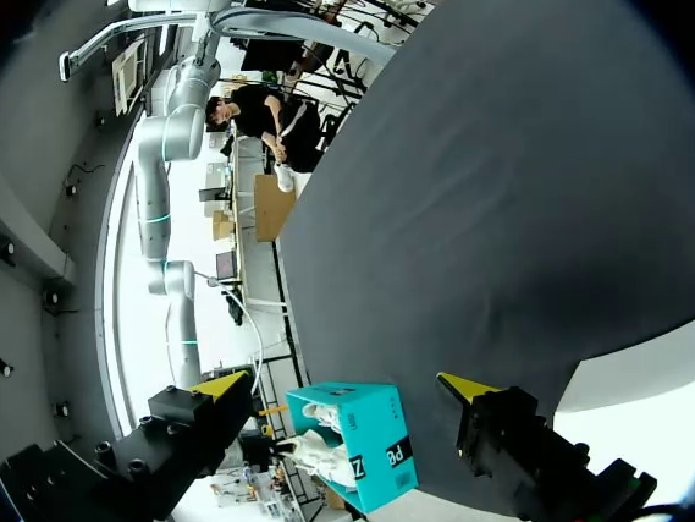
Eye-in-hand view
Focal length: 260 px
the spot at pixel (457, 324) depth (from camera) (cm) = 38.7
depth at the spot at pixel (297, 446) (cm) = 55.2
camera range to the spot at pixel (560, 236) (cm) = 23.9
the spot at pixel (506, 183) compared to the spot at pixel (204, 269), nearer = spot at pixel (506, 183)
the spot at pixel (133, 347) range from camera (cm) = 226.9
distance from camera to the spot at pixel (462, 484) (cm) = 32.8
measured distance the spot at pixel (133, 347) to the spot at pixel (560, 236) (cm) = 373.5
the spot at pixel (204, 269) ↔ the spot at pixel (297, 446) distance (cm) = 321.0
